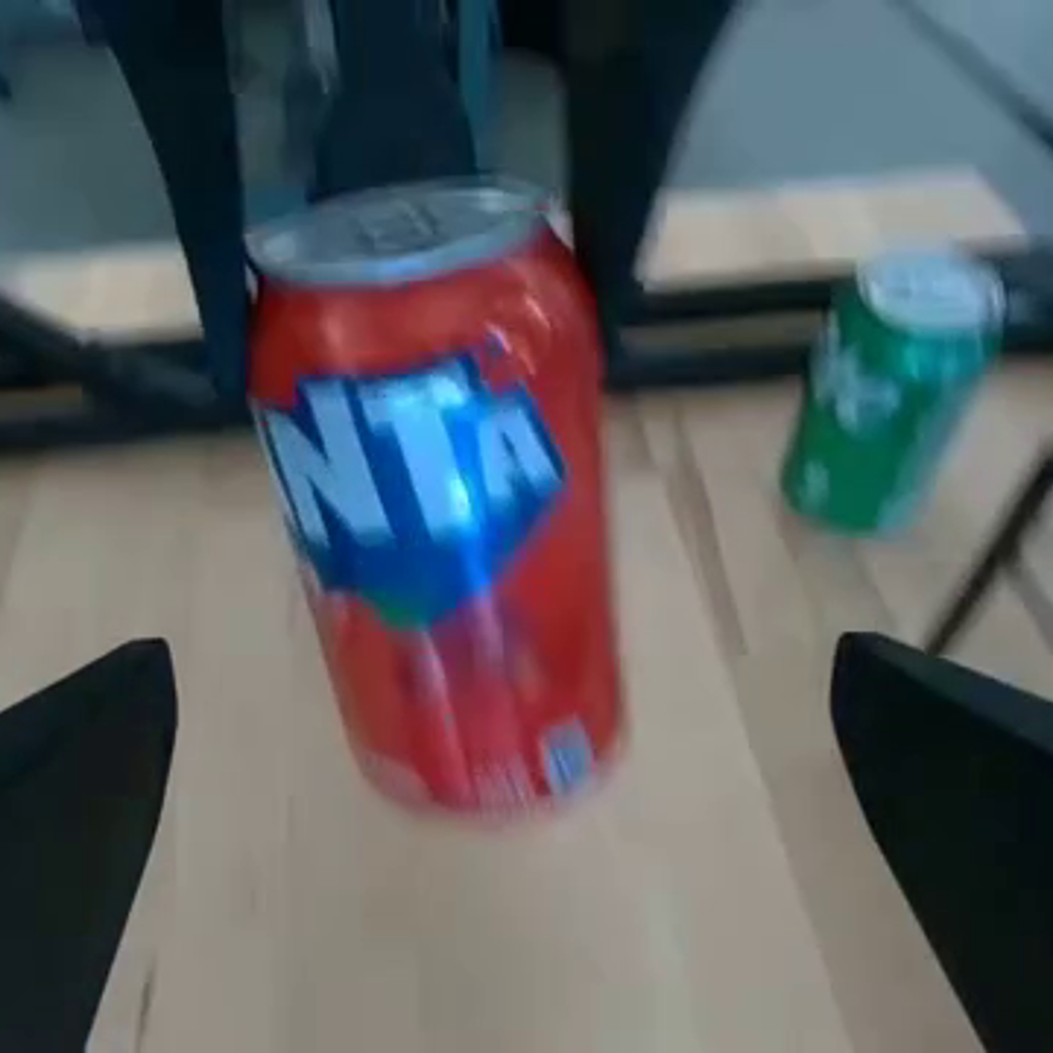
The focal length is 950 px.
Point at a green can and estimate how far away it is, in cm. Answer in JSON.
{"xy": [908, 349], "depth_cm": 36.8}
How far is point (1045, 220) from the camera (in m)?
1.92
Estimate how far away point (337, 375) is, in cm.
15.1
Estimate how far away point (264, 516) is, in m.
0.48
